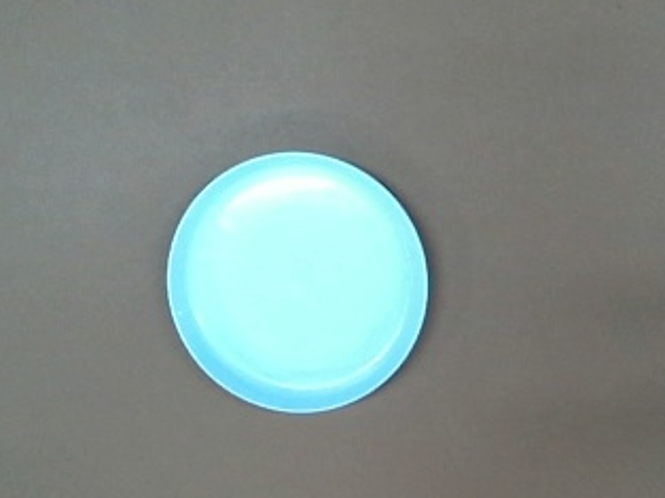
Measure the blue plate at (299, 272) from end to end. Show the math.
Physical span ≈ 18.5 cm
Endpoints: (297, 153), (297, 412)
Apparent span = 412 - 153 = 259 px
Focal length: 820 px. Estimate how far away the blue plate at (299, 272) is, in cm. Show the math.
Depth = focal length * physical span / apparent span = 820 * 18.5 / 259 = 58.6 cm
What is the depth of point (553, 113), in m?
0.579
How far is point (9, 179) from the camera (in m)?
0.587
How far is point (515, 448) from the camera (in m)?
0.622
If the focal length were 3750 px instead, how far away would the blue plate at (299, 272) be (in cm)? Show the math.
Depth = focal length * physical span / apparent span = 3750 * 18.5 / 259 = 267.9 cm
